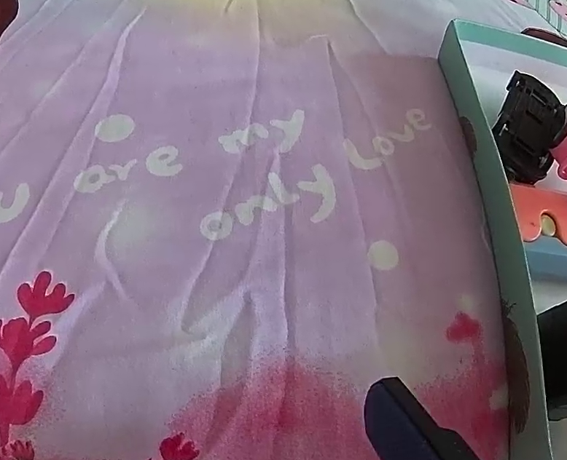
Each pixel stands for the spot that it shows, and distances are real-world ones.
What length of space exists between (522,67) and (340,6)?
12.3cm

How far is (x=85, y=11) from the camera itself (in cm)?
23.6

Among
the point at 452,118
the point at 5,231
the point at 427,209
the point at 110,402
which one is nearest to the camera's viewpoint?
the point at 110,402

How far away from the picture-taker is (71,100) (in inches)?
7.96

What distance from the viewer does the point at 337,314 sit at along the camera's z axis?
0.168 metres

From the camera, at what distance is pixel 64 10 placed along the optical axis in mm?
235

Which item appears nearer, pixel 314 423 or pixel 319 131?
pixel 314 423

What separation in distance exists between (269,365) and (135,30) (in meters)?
0.195

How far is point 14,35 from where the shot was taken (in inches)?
8.73

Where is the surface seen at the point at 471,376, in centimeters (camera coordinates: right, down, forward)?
(7.9, 5.6, 16.3)

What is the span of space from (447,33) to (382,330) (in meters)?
0.169

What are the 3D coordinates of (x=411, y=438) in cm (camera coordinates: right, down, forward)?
(3.0, 4.4, 8.8)

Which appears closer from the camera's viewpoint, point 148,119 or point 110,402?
point 110,402

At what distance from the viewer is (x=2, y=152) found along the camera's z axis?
18.4 centimetres

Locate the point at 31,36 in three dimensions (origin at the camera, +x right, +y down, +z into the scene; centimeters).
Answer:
(-14.5, -12.2, 22.2)

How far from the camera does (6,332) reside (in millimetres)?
143

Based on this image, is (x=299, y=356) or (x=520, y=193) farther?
(x=520, y=193)

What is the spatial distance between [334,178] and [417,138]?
2.12 inches

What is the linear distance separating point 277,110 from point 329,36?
71 mm

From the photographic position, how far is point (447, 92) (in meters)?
0.235

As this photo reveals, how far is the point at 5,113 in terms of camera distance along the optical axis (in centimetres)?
19.5

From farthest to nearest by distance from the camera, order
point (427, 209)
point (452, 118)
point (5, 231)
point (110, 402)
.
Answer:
point (452, 118)
point (427, 209)
point (5, 231)
point (110, 402)

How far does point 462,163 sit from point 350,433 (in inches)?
5.47
